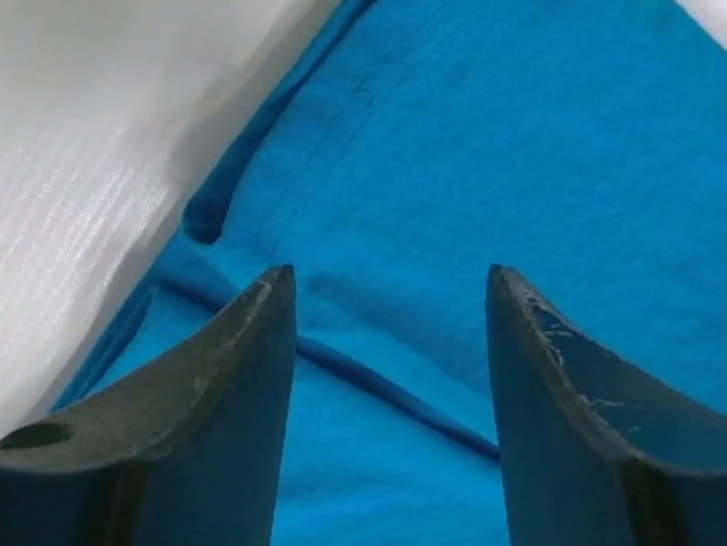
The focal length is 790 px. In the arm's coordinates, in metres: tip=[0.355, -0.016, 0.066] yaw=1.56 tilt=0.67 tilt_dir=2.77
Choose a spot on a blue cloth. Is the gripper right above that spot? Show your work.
Blue cloth: at (507, 101)
Where the gripper would land: (339, 217)
Error right in the image ~ 0.044 m
Error up in the image ~ 0.027 m
Image right, in the arm's axes = (cos(yaw), sin(yaw)) = (cos(1.56), sin(1.56)) = (0.011, 1.000)
Image up, in the arm's axes = (-sin(yaw), cos(yaw)) = (-1.000, 0.011)
Move = error right * image right + error up * image up = 0.044 * (0.011, 1.000) + 0.027 * (-1.000, 0.011) = (-0.027, 0.044) m
Goal = tip + move = (0.355, -0.016) + (-0.027, 0.044) = (0.328, 0.028) m
Length of the move = sqrt((-0.027)**2 + 0.044**2) = 0.052 m
Lined up (within 0.02 m)? 0.052 >= 0.02, so no
